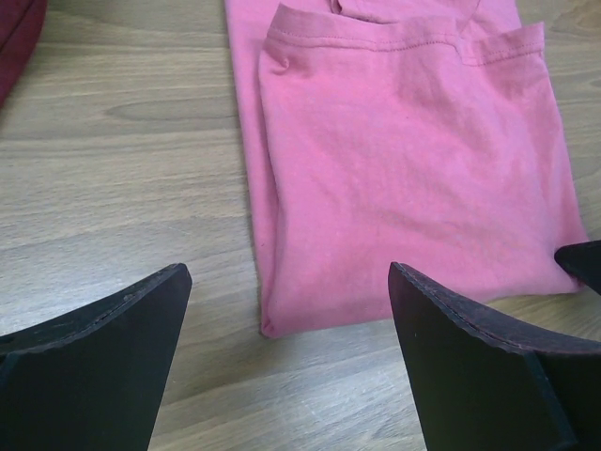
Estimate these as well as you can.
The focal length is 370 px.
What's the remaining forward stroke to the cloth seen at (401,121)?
132 mm.
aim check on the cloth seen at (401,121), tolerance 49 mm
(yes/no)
no
